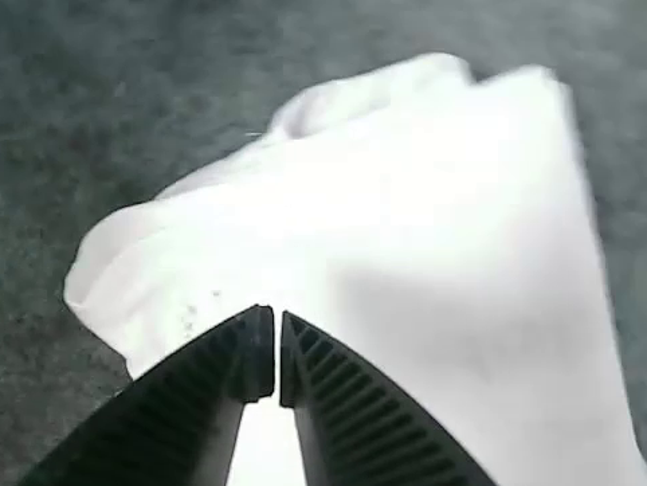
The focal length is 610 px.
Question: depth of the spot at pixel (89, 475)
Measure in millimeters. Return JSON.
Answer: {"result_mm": 81}

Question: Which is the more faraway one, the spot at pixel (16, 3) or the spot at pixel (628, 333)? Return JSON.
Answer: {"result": "spot at pixel (628, 333)"}

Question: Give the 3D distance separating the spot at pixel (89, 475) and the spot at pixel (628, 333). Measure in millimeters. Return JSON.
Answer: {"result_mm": 200}

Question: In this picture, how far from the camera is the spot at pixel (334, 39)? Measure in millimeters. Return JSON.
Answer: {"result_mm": 188}

